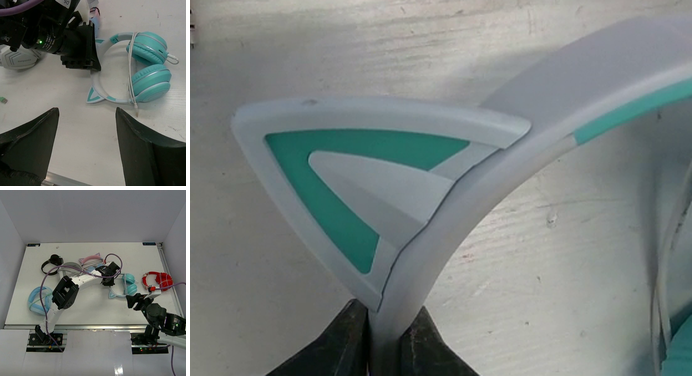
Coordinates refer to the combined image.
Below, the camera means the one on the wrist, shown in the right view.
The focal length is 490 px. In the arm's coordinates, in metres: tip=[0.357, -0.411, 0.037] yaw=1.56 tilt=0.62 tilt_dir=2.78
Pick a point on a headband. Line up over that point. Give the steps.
Headband: at (387, 329)
Spot straight below the gripper: (381, 296)
Gap right in the picture ≈ -0.006 m
Gap up in the picture ≈ 0.011 m, ignoring height (the point only appears below the landing spot because of the viewpoint)
Picture right, in the arm's axes = (cos(yaw), sin(yaw)) = (cos(1.56), sin(1.56)) = (0.011, 1.000)
Picture up, in the arm's axes = (-sin(yaw), cos(yaw)) = (-1.000, 0.011)
Move = gap right × picture right + gap up × picture up = -0.006 × (0.011, 1.000) + 0.011 × (-1.000, 0.011) = (-0.011, -0.006) m
Goal = tip + move = (0.357, -0.411) + (-0.011, -0.006) = (0.346, -0.417) m
Distance to move = √((-0.011)² + (-0.006)²) = 0.013 m
Lined up before the move (within 0.02 m)? 0.013 < 0.02, so yes
